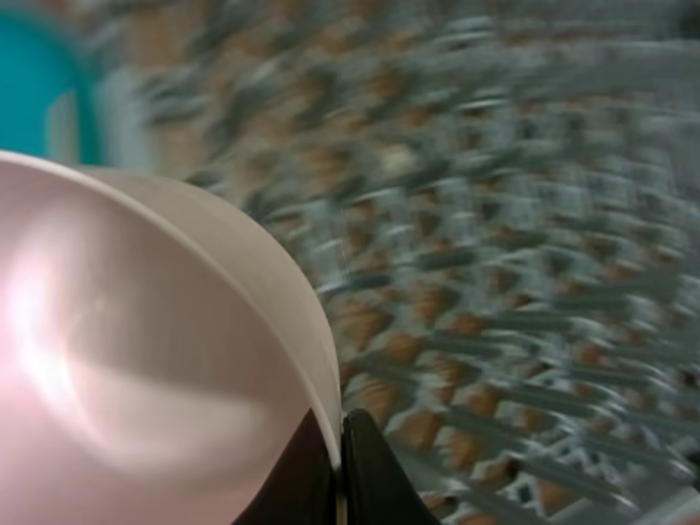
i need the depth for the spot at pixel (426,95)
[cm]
32.3 cm.

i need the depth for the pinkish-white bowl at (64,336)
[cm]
13.6 cm.

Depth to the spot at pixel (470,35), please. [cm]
33.9 cm.

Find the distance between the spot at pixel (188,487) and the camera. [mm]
138 mm.

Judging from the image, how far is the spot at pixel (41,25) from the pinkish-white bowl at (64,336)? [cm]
20.3 cm.

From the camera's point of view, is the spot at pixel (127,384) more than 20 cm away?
Nope.

